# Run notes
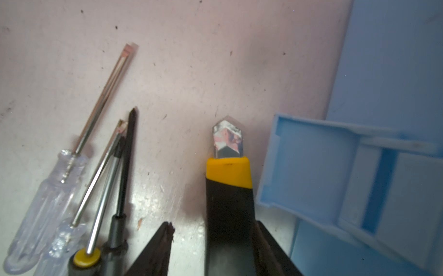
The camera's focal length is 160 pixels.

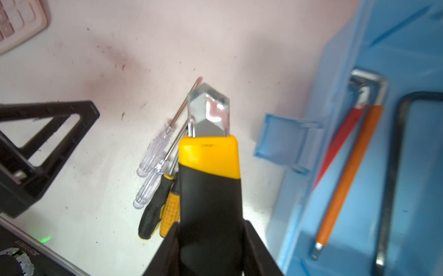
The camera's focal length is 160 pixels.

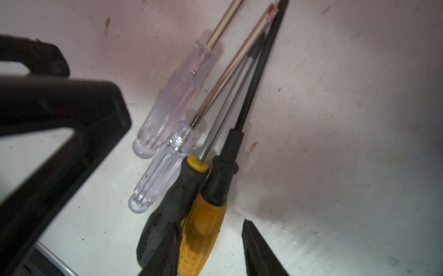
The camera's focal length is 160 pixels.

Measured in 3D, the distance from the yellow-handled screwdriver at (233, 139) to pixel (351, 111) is 6.0 cm.
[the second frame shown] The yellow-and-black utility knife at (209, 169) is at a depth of 7.8 cm.
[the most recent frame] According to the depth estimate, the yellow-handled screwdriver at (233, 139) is 9.3 cm from the camera.
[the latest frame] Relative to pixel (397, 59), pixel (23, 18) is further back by 3.6 cm.
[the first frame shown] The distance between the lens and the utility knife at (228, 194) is 10.3 cm.
